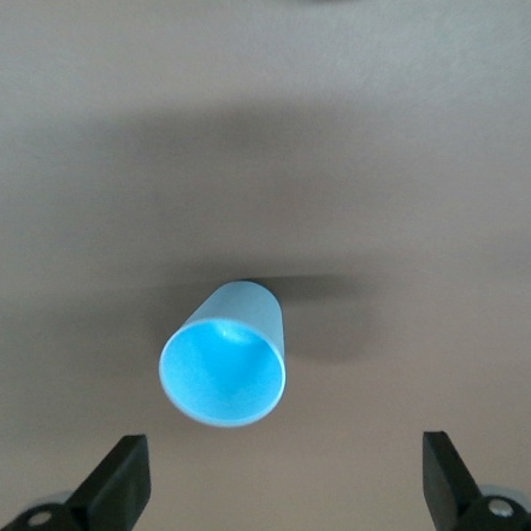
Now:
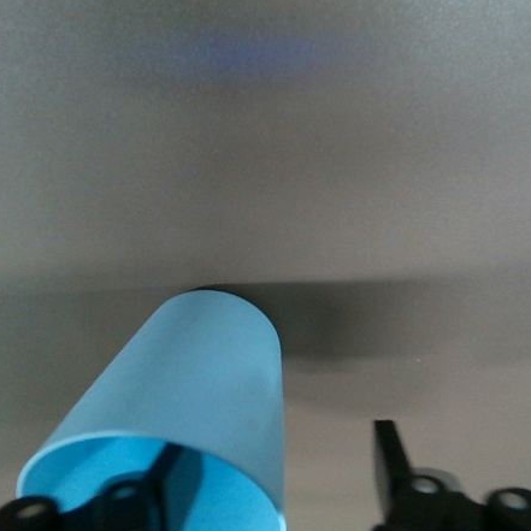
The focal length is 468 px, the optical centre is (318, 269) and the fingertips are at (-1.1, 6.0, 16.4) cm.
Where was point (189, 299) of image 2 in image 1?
[233, 284]
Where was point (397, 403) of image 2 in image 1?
[353, 354]
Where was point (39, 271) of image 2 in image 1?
[149, 273]
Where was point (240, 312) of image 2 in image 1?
[260, 289]
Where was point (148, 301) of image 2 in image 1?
[209, 289]
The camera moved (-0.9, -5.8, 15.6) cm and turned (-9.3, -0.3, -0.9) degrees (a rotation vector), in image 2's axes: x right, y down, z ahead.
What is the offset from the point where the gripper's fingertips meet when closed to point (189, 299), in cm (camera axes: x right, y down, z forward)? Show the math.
Match in image 1: (233, 284)
Lens distortion: small
Corrected for the turn = (233, 284) rotated by (9.3, 0.3, 0.9) degrees = (235, 206)
Parallax in y = 206 − 299 = -93 px
Pixels from centre = 206 − 269 = -63 px
Depth = (focal length × move down − pixels from centre × move ahead) ÷ parallax = (468 × (-5.8) − (-63) × 15.6) ÷ (-93) = (-2714.4 − (-982.8)) ÷ (-93) = -1731.6 ÷ (-93) = 18.6 cm
Right of the camera = (x − centre x) × depth ÷ focal length = (189 − 318) × 18.6 ÷ 468 = -5.1 cm
Down from the camera = (y − centre y) × depth ÷ focal length = (299 − 269) × 18.6 ÷ 468 = 1.2 cm
Offset = (right, down, depth) − fingertips = (-5.1, 1.2, 18.6) − (-1.1, 6.0, 16.4) = (-4.0, -4.8, 2.2) cm
Between the fingers? no
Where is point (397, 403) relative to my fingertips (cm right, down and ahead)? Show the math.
Match in image 1: (353, 354)
Lens distortion: small
Corrected for the turn = (353, 354) rotated by (9.3, 0.3, 0.9) degrees = (354, 278)
Parallax in y = 278 − 403 = -125 px
Pixels from centre = 278 − 269 = 9 px
Depth = (focal length × move down − pixels from centre × move ahead) ÷ parallax = (468 × (-5.8) − 9 × 15.6) ÷ (-125) = (-2714.4 − 140.4) ÷ (-125) = -2854.8 ÷ (-125) = 22.8 cm
Right of the camera = (x − centre x) × depth ÷ focal length = (397 − 318) × 22.8 ÷ 468 = 3.8 cm
Down from the camera = (y − centre y) × depth ÷ focal length = (403 − 269) × 22.8 ÷ 468 = 6.5 cm
Offset = (right, down, depth) − fingertips = (3.8, 6.5, 22.8) − (-1.1, 6.0, 16.4) = (4.9, 0.5, 6.4) cm
Between the fingers? no
